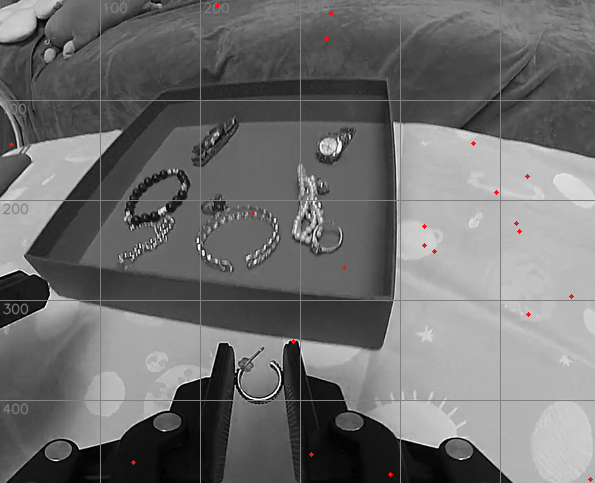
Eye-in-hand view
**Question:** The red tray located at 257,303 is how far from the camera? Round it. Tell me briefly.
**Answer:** I'd say 17 centimetres.

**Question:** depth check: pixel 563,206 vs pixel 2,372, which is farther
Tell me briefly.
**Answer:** That's pixel 563,206.

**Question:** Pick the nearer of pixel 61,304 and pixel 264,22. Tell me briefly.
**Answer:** pixel 61,304

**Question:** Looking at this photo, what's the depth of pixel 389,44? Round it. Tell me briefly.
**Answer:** It's 63 centimetres away.

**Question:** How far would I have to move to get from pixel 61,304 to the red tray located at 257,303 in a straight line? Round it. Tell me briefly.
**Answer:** My estimate is 17 centimetres.

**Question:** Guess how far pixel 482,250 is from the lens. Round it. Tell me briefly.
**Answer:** About 22 centimetres.

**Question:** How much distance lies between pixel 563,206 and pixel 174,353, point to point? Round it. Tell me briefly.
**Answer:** They're about 32 centimetres apart.

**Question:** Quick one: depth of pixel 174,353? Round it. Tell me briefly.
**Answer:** 20 centimetres from the camera.

